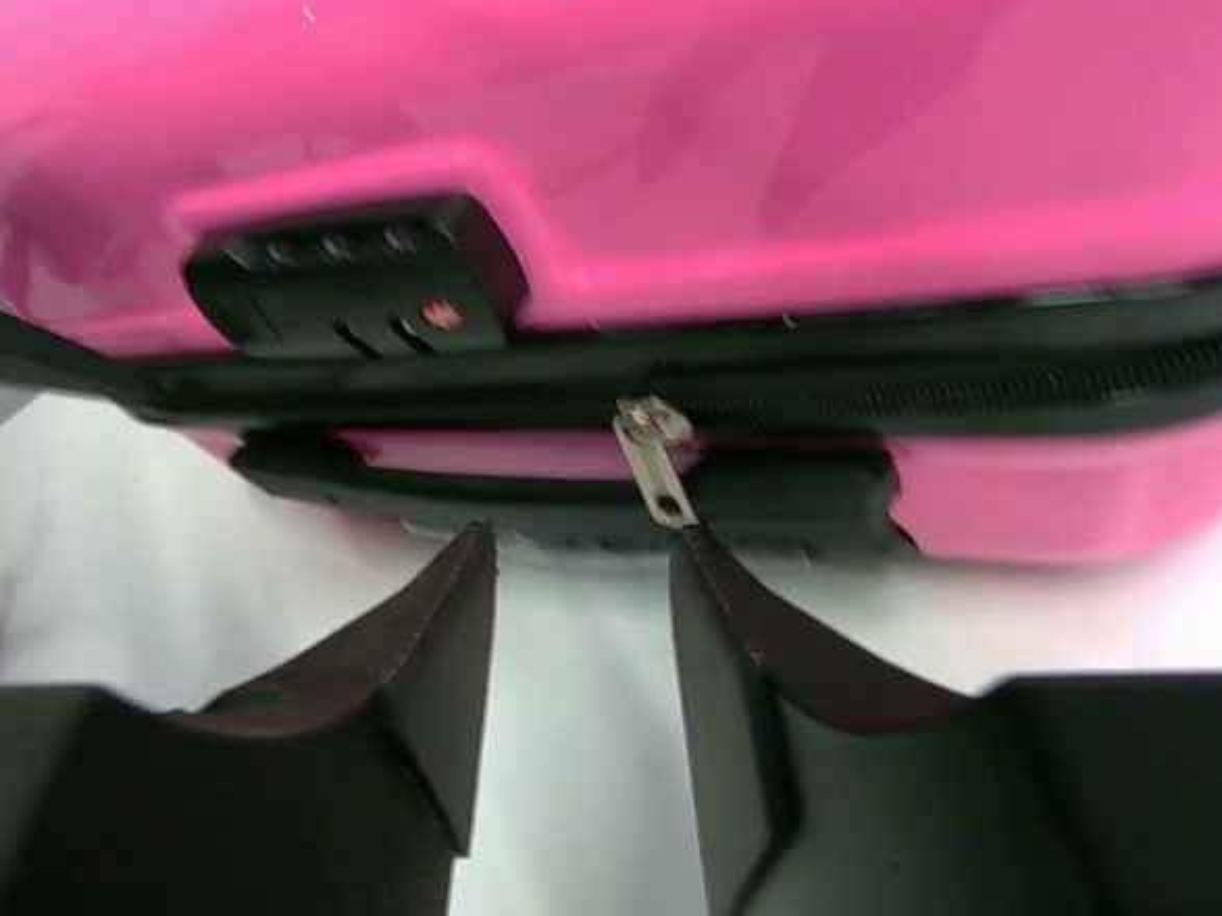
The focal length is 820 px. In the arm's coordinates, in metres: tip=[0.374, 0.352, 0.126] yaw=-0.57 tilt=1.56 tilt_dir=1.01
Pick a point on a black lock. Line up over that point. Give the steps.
Black lock: pixel (404, 280)
Spot straight below the gripper: (756, 764)
Gap right in the image ≈ -0.023 m
Gap up in the image ≈ 0.045 m
Image right, in the arm's axes = (cos(yaw), sin(yaw)) = (cos(-0.57), sin(-0.57)) = (0.842, -0.540)
Image up, in the arm's axes = (-sin(yaw), cos(yaw)) = (0.540, 0.842)
Move = gap right · image right + gap up · image up = -0.023 · (0.842, -0.540) + 0.045 · (0.540, 0.842) = (0.005, 0.050) m
Goal = tip + move = (0.374, 0.352) + (0.005, 0.050) = (0.379, 0.402) m
Distance to move = √(0.005² + 0.050²) = 0.050 m
Already lined up (within 0.02 m)? 0.050 ≥ 0.02, so no
